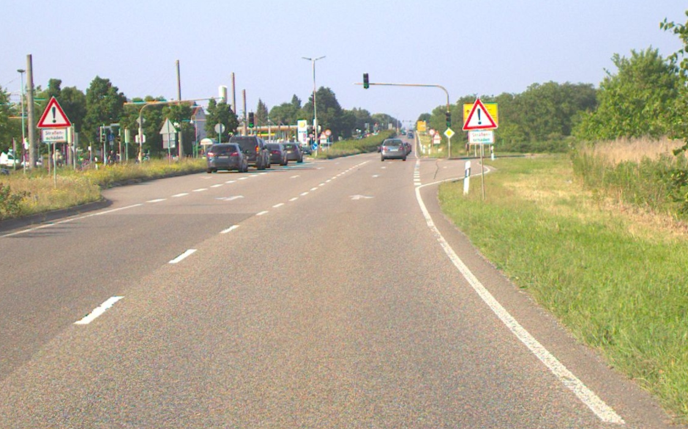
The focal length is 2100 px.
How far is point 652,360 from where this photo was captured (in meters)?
13.6

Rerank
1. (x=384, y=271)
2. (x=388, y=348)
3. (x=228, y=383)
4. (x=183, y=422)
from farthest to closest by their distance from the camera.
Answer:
(x=384, y=271), (x=388, y=348), (x=228, y=383), (x=183, y=422)

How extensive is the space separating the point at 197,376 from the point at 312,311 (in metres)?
4.84

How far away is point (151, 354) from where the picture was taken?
48.2 feet

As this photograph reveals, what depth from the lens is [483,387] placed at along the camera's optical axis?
12.8m

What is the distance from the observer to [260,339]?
15.8m

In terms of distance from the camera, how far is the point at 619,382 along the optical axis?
13234 millimetres

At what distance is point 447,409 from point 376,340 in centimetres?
392

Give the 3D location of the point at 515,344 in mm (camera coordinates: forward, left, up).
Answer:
(15471, -1262, -955)

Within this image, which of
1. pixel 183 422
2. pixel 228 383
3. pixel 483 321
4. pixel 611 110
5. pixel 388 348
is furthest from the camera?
pixel 611 110

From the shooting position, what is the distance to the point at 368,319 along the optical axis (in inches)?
686

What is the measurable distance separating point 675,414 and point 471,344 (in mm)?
3974

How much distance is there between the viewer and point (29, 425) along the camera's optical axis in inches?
435

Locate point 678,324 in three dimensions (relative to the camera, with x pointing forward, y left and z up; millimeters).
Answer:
(14902, -2371, -774)

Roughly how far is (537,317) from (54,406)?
22.9 ft

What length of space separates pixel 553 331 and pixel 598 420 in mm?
5199

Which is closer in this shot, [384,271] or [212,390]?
[212,390]

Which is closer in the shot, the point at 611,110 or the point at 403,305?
the point at 403,305

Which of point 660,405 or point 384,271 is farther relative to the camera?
point 384,271

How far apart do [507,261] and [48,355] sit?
11961mm

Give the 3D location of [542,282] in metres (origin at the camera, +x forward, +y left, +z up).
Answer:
(21.21, -2.01, -0.68)

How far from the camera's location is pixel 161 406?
38.9 feet

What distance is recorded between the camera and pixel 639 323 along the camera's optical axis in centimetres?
1544
